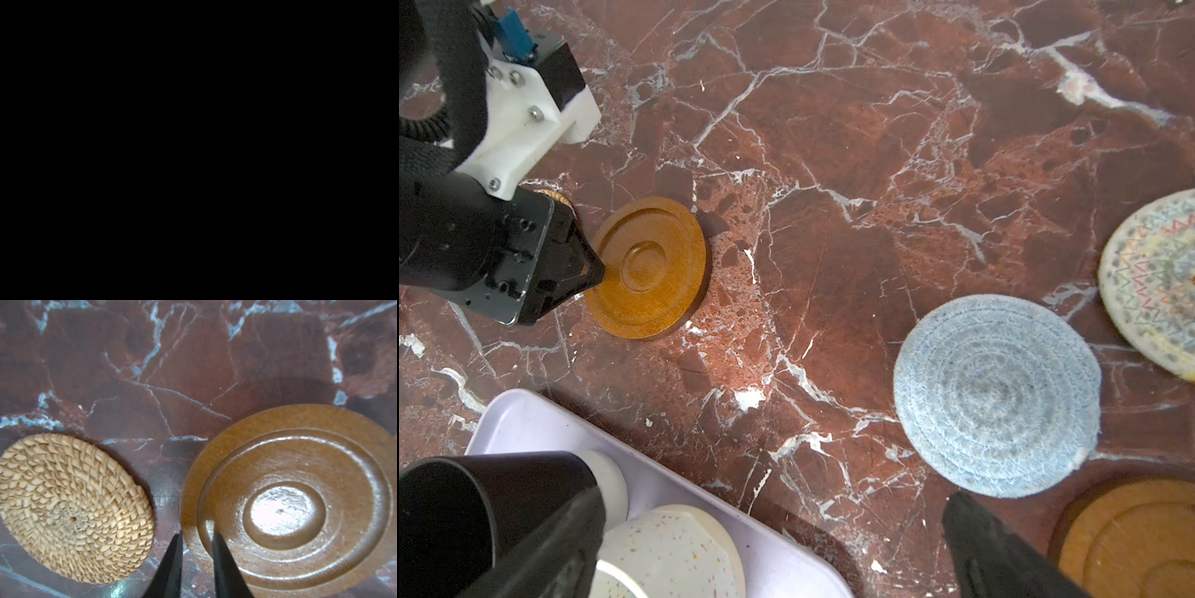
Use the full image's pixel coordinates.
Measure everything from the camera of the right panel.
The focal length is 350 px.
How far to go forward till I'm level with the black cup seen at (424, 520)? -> 5.6 centimeters
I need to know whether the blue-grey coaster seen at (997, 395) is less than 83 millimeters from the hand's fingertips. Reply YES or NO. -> NO
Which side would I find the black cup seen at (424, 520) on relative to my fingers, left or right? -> Left
